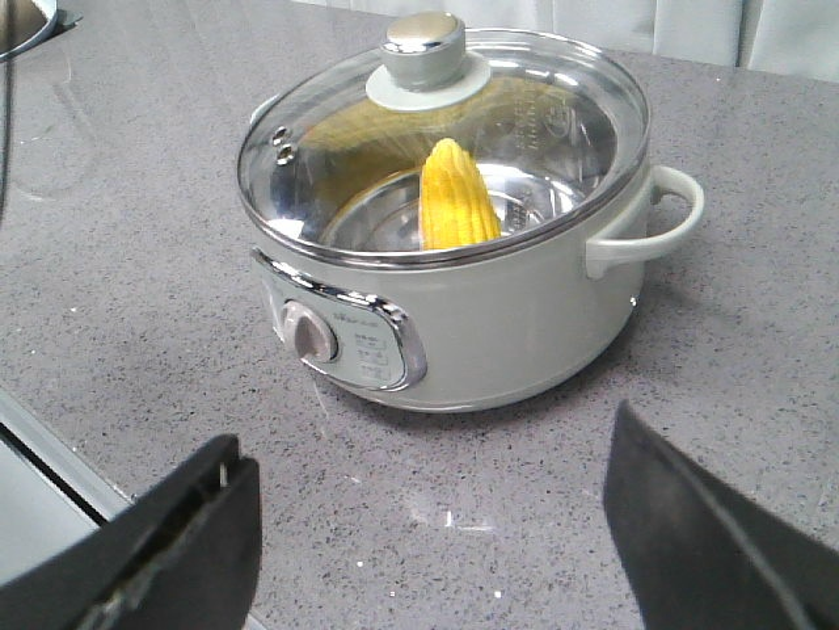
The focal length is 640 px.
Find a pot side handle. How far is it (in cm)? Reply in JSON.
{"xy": [607, 252], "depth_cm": 31.1}
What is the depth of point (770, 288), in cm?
43.6
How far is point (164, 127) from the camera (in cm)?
74.5
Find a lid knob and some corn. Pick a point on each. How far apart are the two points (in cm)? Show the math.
Lid knob: at (424, 49), depth ≈ 32.9 cm
Corn: at (459, 217), depth ≈ 38.9 cm
Gap in the image plane ≈ 8.0 cm
Depth gap = 38.9 - 32.9 = 6.0 cm
Total distance = √(gap in the image plane² + depth gap²) = √(8.0² + 6.0²) = 10.0 cm
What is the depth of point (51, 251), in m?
0.600
